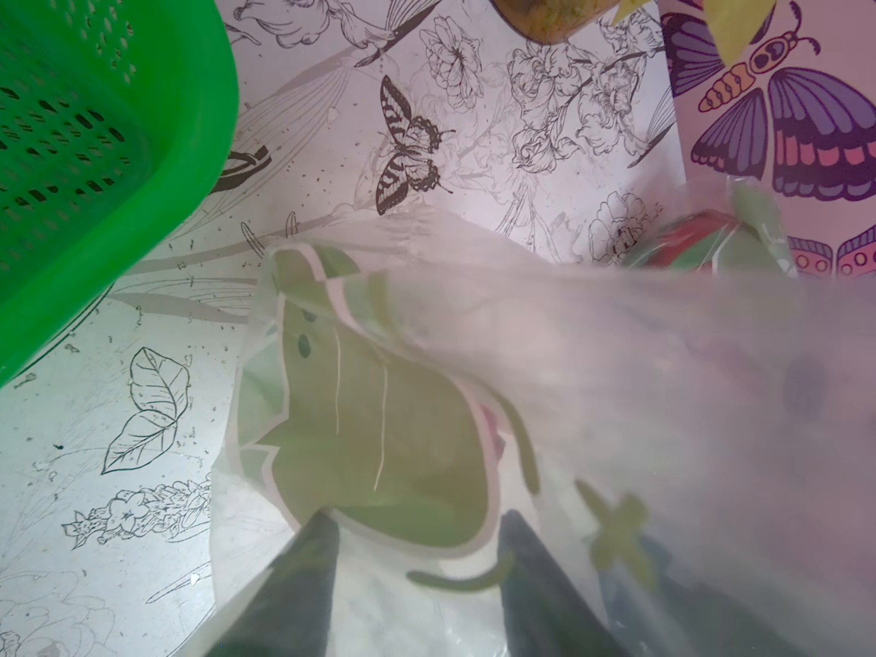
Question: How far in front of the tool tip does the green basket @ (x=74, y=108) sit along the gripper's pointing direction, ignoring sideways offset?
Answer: 0.149 m

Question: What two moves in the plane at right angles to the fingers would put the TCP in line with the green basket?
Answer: 0.174 m to the left, then 0.094 m up

